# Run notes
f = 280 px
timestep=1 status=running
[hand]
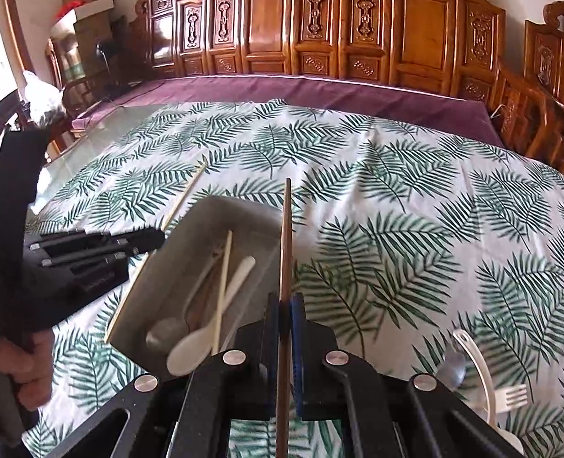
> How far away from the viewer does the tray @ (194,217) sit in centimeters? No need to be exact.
about 32 centimetres
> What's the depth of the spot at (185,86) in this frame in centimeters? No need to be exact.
about 121 centimetres
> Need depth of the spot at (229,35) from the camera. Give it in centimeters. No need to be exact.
about 116 centimetres
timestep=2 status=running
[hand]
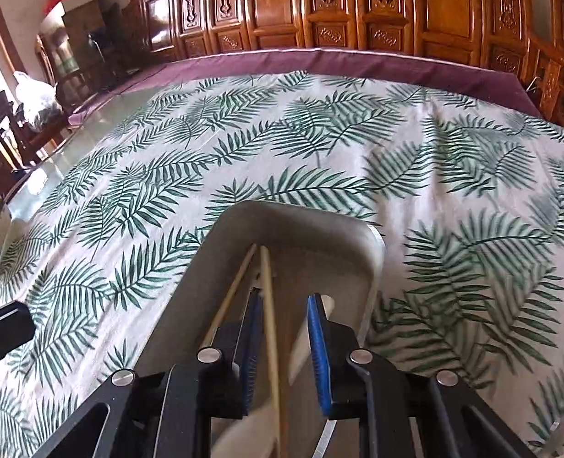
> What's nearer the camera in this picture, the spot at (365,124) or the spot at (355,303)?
the spot at (355,303)
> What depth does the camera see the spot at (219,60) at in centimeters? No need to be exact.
about 105 centimetres
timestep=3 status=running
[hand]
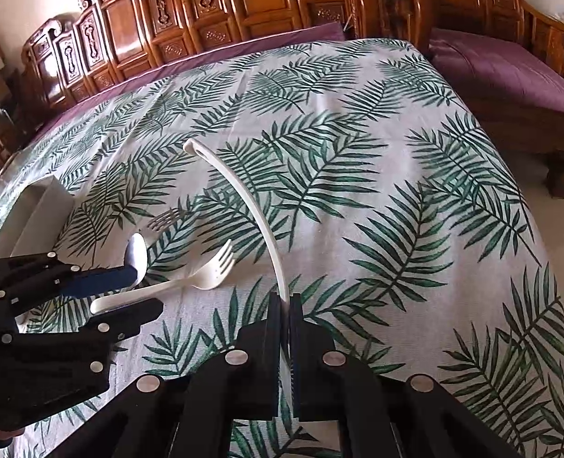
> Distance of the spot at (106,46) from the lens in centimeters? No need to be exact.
about 102 centimetres
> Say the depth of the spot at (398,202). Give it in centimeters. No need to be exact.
about 21 centimetres
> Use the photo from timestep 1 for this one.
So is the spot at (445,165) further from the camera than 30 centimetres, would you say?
yes
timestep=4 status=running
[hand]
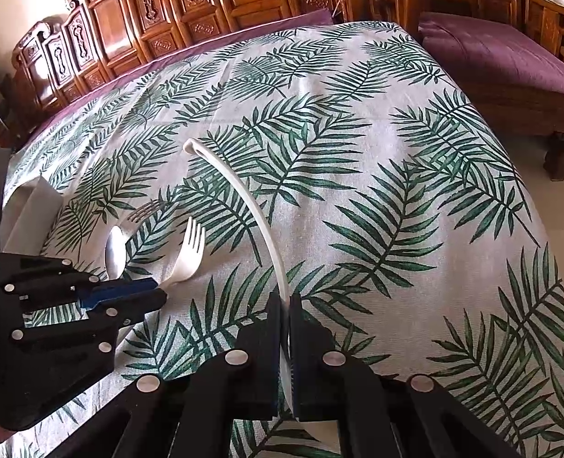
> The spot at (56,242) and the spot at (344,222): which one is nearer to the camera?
the spot at (344,222)
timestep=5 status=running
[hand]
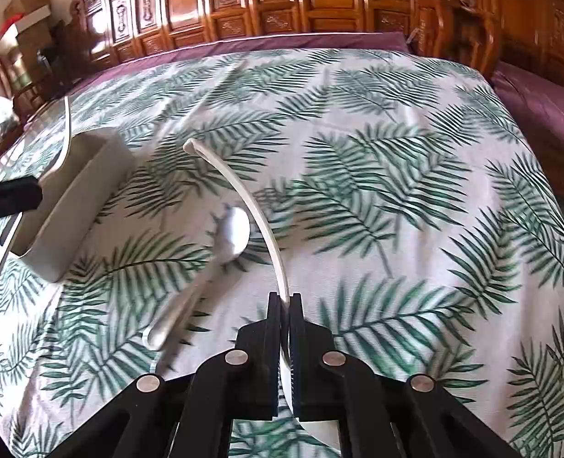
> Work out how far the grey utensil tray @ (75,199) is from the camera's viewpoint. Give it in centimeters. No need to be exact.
about 24 centimetres
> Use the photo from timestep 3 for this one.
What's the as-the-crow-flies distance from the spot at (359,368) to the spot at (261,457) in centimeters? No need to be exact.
about 11 centimetres
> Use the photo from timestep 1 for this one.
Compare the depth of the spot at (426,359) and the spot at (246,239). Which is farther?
the spot at (246,239)
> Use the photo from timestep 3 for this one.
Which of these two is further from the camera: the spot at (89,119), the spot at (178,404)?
the spot at (89,119)
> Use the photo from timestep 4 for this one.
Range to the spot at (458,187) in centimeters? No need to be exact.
about 18 centimetres
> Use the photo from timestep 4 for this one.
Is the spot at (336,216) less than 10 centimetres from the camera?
no
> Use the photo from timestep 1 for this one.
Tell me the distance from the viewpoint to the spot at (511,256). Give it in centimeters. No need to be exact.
about 28 centimetres
